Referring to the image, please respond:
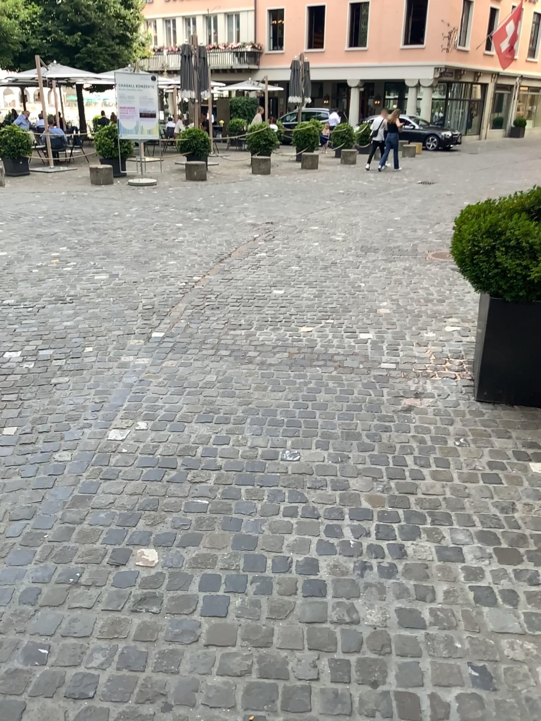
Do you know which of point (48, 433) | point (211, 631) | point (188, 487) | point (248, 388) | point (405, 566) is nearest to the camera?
point (211, 631)

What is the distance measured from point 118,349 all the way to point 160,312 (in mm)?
831

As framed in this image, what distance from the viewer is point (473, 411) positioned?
3.28 metres

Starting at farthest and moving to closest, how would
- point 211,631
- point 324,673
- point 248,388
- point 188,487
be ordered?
point 248,388, point 188,487, point 211,631, point 324,673

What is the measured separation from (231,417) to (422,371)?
1.32m

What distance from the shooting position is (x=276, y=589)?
202 centimetres

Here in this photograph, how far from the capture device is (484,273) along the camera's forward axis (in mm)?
3096

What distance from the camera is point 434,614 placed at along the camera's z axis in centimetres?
190

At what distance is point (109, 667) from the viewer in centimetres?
172

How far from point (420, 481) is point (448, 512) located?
0.79ft

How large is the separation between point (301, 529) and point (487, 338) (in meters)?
1.57

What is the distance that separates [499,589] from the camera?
200 centimetres

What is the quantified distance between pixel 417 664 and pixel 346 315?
3357 millimetres

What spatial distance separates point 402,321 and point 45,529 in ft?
10.5

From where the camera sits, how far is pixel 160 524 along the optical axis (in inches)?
93.0

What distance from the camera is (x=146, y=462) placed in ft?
9.22

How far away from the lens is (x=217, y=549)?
2.22 metres

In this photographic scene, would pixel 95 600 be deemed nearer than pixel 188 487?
Yes

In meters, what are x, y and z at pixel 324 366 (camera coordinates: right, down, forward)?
(0.36, 0.09, 3.91)

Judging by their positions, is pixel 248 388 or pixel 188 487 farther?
pixel 248 388

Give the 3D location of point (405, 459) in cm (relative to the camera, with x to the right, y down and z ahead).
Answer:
(64, 50, 282)

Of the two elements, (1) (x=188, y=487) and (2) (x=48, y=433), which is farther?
(2) (x=48, y=433)

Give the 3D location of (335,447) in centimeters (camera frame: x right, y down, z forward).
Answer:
(32, 47, 293)
